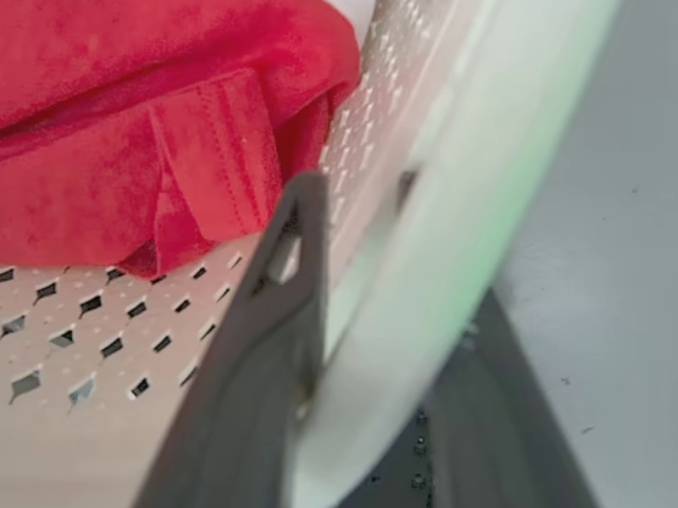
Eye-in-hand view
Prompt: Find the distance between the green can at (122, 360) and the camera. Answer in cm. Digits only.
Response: not visible

